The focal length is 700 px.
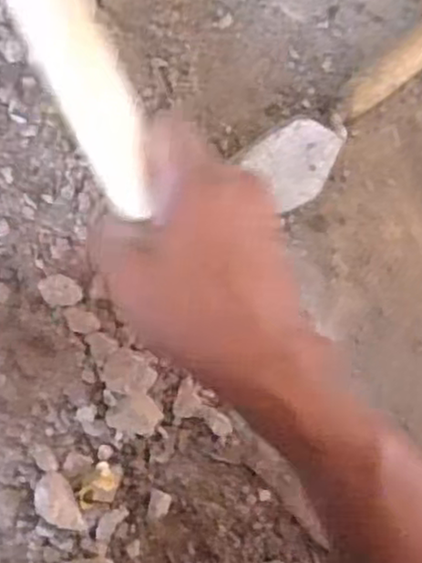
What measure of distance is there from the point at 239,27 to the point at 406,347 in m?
0.297

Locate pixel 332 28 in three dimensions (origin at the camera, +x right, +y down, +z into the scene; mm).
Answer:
(98, -203, 624)

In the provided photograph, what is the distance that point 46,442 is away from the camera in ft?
1.858

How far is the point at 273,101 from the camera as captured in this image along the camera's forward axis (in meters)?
0.612

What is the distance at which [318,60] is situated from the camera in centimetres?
62.2

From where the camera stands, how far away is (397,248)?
2.055 ft

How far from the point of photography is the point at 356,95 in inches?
23.65

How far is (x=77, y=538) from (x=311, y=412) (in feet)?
1.157

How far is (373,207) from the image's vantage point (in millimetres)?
626

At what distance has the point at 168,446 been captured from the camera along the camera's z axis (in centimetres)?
58.7

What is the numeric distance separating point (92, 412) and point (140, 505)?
0.096 meters

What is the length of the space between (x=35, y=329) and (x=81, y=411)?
77 millimetres

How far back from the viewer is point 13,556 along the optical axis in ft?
1.814

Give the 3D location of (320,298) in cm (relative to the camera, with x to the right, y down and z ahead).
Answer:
(9.3, 1.8, 61.2)

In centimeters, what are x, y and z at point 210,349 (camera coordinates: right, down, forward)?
(-0.1, 2.9, 28.7)

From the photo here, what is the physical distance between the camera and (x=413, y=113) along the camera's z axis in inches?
24.90

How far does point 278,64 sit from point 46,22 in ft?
1.167

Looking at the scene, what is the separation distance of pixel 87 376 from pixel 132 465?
89 millimetres
